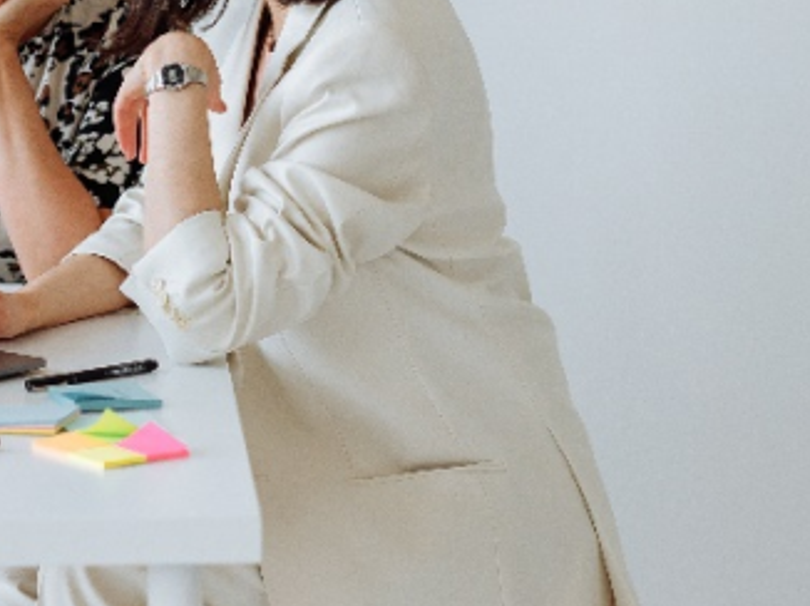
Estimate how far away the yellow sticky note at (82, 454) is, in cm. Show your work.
Edges: (35, 439), (146, 464)
Physical span: about 8.2 cm
Span in pixels = sqrt((146 - 35)^2 + (464 - 439)^2) = 114 px
Focal length: about 2580 px
Depth = focal length * physical span / span in pixels = 2580 * 8.2 / 114 = 185.6 cm
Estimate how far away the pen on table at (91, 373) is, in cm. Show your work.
Edges: (23, 382), (159, 366)
Physical span: about 11.3 cm
Span in pixels = sqrt((159 - 23)^2 + (382 - 366)^2) = 137 px
Depth = focal length * physical span / span in pixels = 2580 * 11.3 / 137 = 212.8 cm
